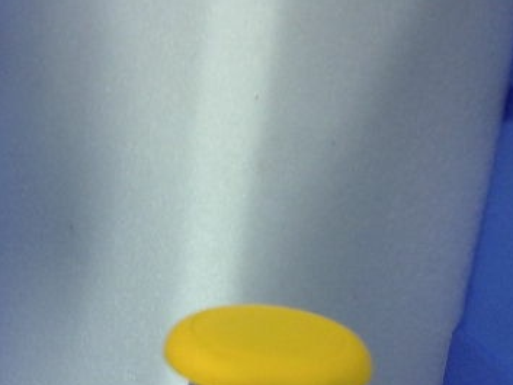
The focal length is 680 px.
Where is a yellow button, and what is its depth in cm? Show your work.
Location: (247, 353)
Opposite edges: (167, 357), (368, 357)
Apparent size = 368 - 167 = 201 px
True size ~ 4.1 cm
Distance from the camera = focal length * true size / apparent size = 680 * 4.1 / 201 = 13.9 cm
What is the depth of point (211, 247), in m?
0.235
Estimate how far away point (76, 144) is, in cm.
23.0
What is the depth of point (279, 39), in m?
0.222
